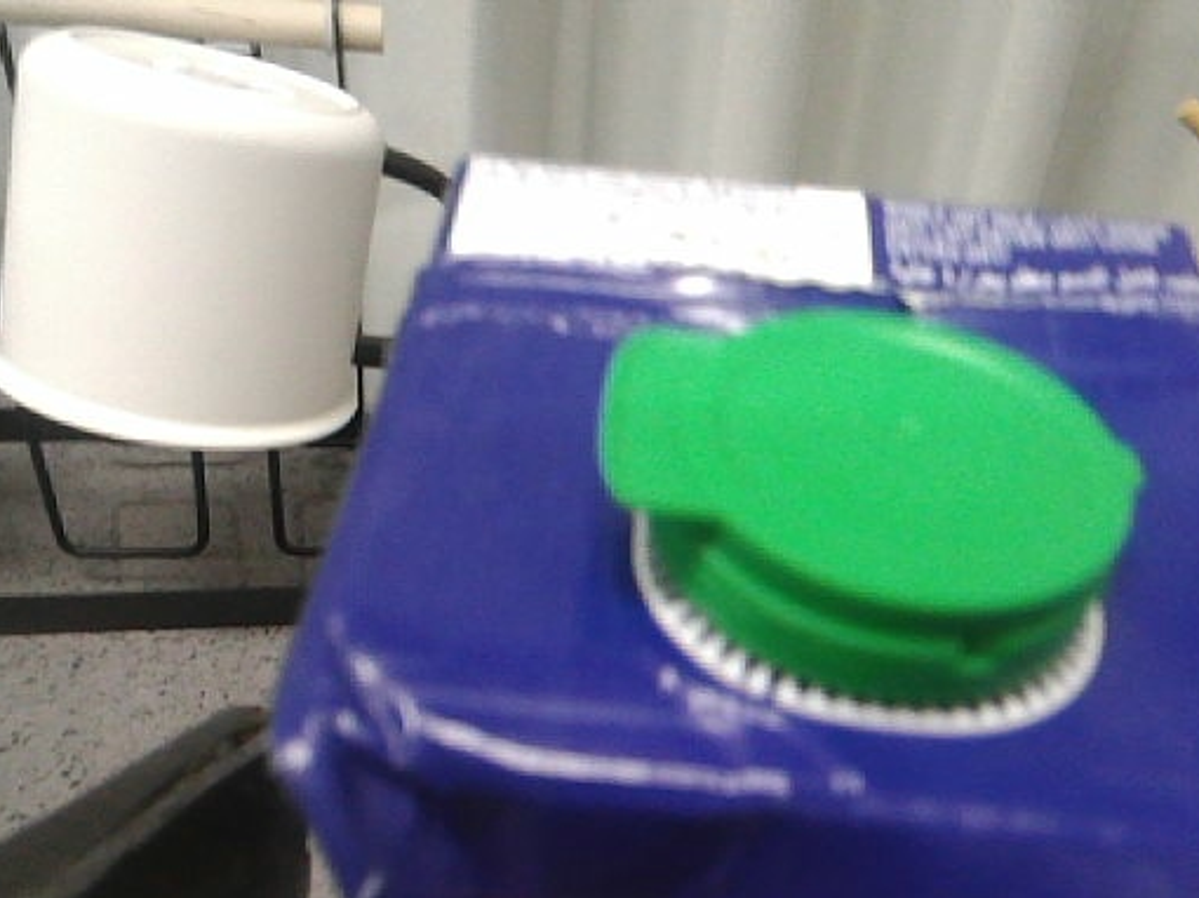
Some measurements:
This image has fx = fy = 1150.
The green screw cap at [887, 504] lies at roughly 0.07 m from the camera.
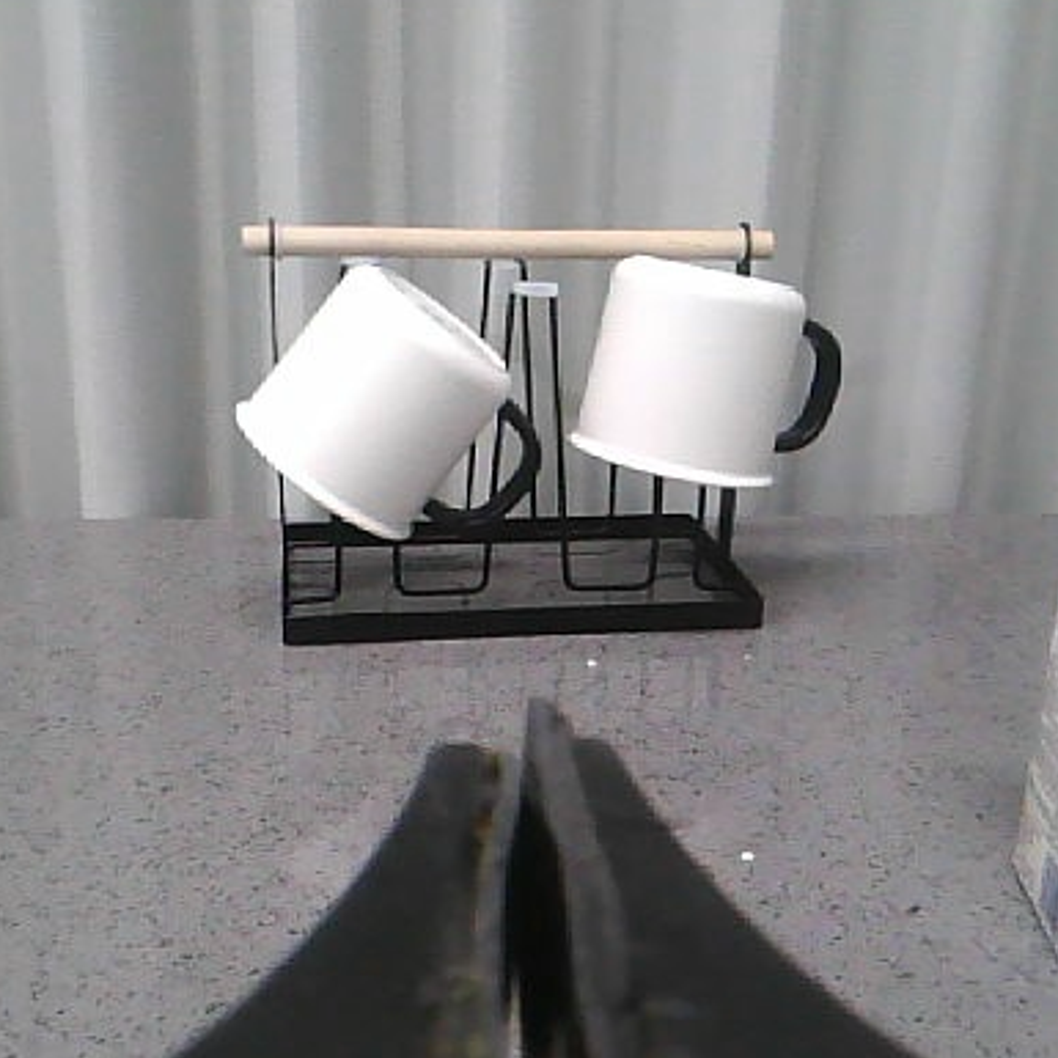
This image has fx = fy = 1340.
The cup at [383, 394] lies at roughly 0.55 m from the camera.
